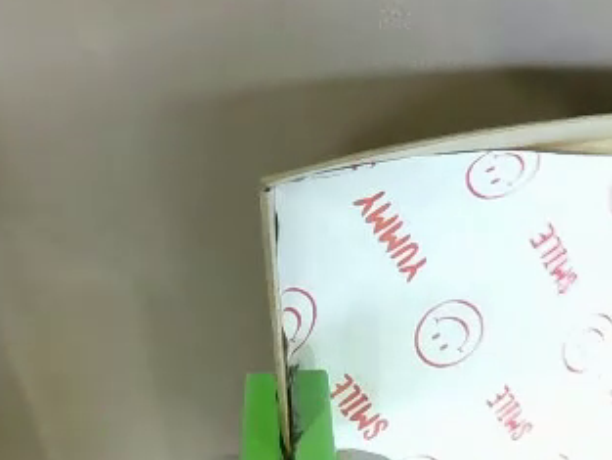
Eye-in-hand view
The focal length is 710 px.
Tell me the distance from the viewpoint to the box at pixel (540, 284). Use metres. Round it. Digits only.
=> 0.16
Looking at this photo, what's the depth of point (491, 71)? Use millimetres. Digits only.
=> 155
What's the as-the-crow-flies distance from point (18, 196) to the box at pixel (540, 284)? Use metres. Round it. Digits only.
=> 0.12
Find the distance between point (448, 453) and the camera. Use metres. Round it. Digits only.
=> 0.17
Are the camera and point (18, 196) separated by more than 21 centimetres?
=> no
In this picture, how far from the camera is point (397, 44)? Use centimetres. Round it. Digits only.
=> 15
